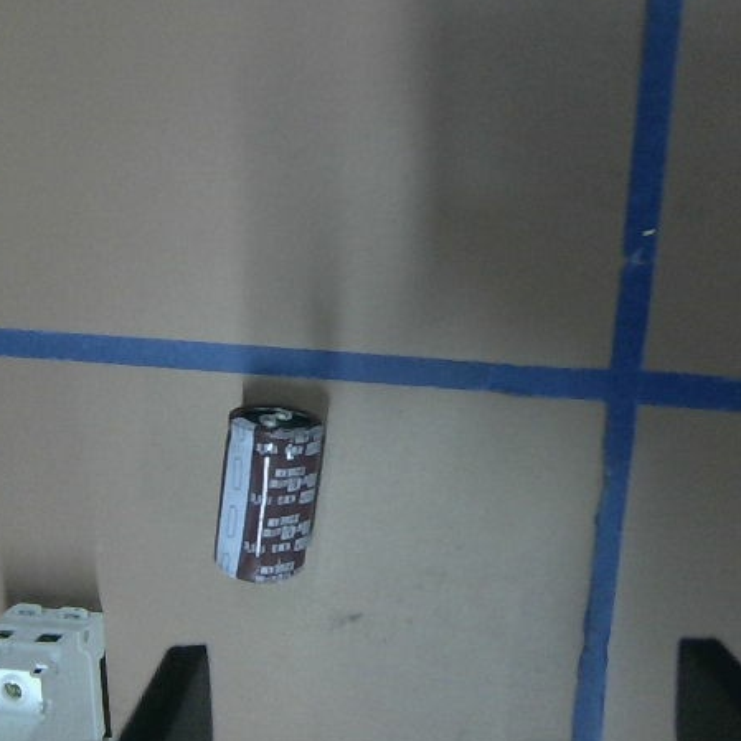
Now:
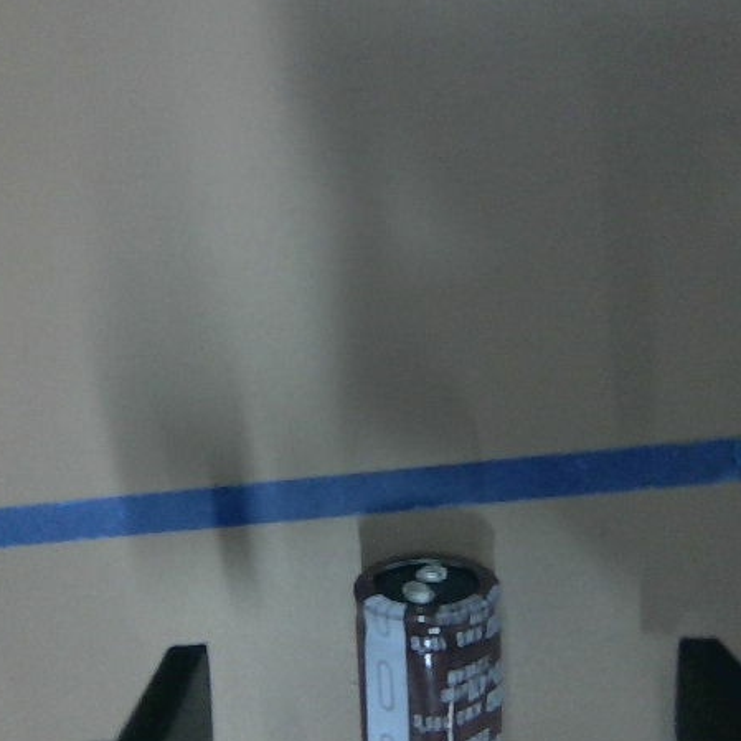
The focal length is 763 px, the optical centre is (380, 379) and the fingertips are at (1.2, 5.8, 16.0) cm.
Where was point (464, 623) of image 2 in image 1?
[291, 440]
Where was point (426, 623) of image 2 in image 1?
[269, 436]
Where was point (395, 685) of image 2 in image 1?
[243, 474]
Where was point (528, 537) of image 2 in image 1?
[353, 407]
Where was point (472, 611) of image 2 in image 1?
[298, 434]
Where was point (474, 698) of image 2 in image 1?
[291, 491]
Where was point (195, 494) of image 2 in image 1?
[136, 341]
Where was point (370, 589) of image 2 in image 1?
[238, 414]
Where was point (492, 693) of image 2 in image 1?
[305, 493]
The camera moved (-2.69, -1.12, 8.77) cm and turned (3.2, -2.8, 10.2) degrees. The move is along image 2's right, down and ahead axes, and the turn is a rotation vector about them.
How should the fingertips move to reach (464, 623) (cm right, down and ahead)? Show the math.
Match in image 1: (291, 440)
Lens distortion: small
With the camera's turn undone = (291, 440) rotated by (-3.2, 2.8, -10.2) degrees = (344, 494)
Parallax in y = 494 − 623 = -129 px
Pixels from centre = 494 − 379 = 115 px
Depth = (focal length × move down − pixels from centre × move ahead) ÷ parallax = (763 × (-1.12) − 115 × 8.77) ÷ (-129) = (-854.56 − 1008.55) ÷ (-129) = -1863.11 ÷ (-129) = 14.4 cm
Right of the camera = (x − centre x) × depth ÷ focal length = (464 − 380) × 14.4 ÷ 763 = 1.6 cm
Down from the camera = (y − centre y) × depth ÷ focal length = (623 − 379) × 14.4 ÷ 763 = 4.6 cm
From the fingertips = (right, down, depth) − fingertips = (1.6, 4.6, 14.4) − (1.2, 5.8, 16.0) = (0.4, -1.2, -1.6) cm
Between the fingers? maybe
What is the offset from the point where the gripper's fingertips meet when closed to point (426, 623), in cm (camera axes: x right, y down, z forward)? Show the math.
Match in image 1: (269, 436)
Lens distortion: small
With the camera's turn undone = (269, 436) rotated by (-3.2, 2.8, -10.2) degrees = (322, 494)
Parallax in y = 494 − 623 = -129 px
Pixels from centre = 494 − 379 = 115 px
Depth = (focal length × move down − pixels from centre × move ahead) ÷ parallax = (763 × (-1.12) − 115 × 8.77) ÷ (-129) = (-854.56 − 1008.55) ÷ (-129) = -1863.11 ÷ (-129) = 14.4 cm
Right of the camera = (x − centre x) × depth ÷ focal length = (426 − 380) × 14.4 ÷ 763 = 0.9 cm
Down from the camera = (y − centre y) × depth ÷ focal length = (623 − 379) × 14.4 ÷ 763 = 4.6 cm
From the fingertips = (right, down, depth) − fingertips = (0.9, 4.6, 14.4) − (1.2, 5.8, 16.0) = (-0.3, -1.2, -1.6) cm
Between the fingers? maybe
